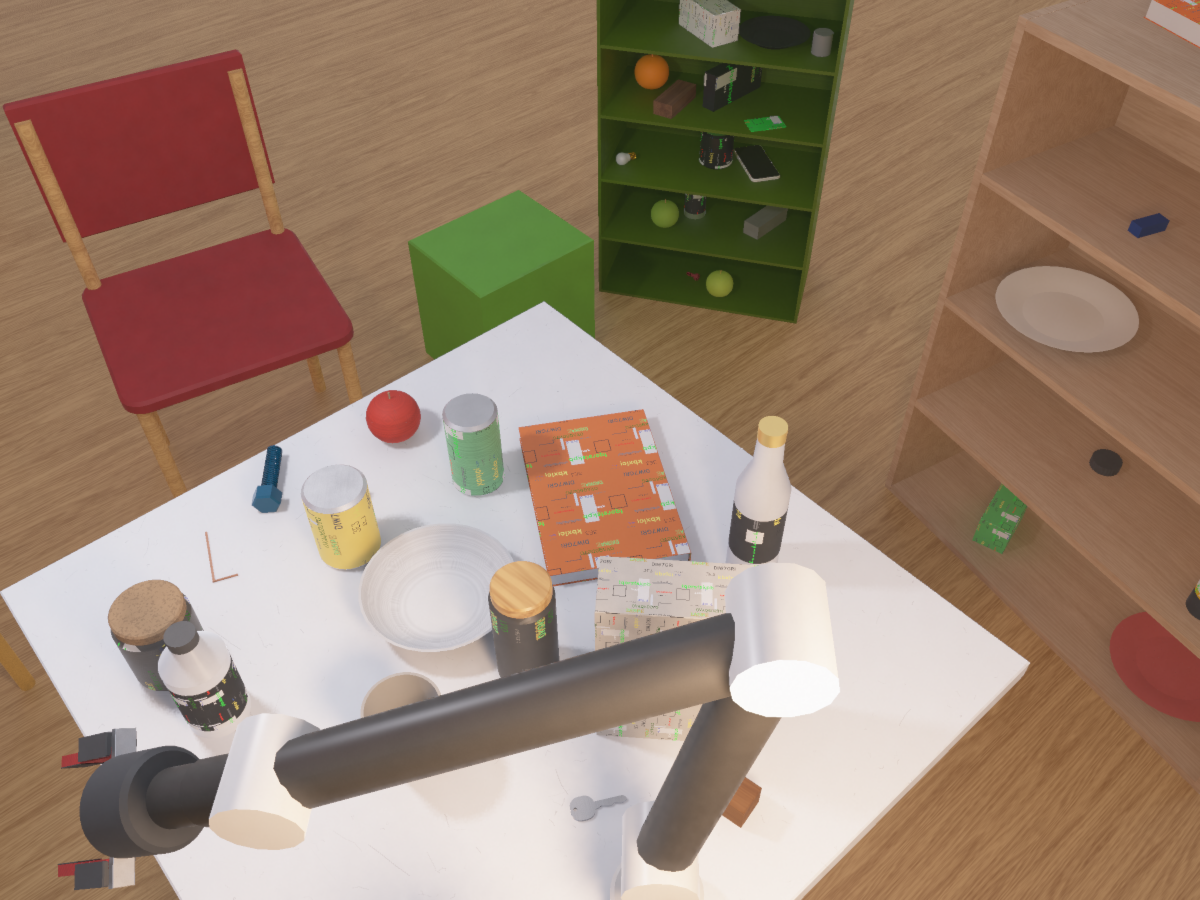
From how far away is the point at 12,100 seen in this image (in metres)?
3.578

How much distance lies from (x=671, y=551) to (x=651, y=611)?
0.989 feet

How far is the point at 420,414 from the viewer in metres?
1.375

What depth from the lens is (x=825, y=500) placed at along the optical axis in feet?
7.598

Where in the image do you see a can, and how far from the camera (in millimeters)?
(341, 516), 1167 millimeters

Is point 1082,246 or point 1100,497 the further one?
point 1100,497

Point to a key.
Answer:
[591, 806]

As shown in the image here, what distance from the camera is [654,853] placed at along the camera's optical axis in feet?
2.753

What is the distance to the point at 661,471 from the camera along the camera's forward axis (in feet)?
4.316

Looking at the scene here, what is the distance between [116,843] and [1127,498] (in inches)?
70.36

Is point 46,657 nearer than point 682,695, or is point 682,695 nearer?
point 682,695

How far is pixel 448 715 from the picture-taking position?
0.680 m

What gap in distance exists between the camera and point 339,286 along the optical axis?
285.6 cm

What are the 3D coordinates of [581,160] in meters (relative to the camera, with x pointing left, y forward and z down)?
(0.058, 3.293, -0.907)

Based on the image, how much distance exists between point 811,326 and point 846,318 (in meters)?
0.101

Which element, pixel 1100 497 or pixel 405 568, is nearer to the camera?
pixel 405 568

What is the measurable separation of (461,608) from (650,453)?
0.317 metres

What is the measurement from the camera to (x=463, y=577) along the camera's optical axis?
122.5 cm

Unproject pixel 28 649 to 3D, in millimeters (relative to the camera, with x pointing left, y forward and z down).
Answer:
(1120, 2060, 391)
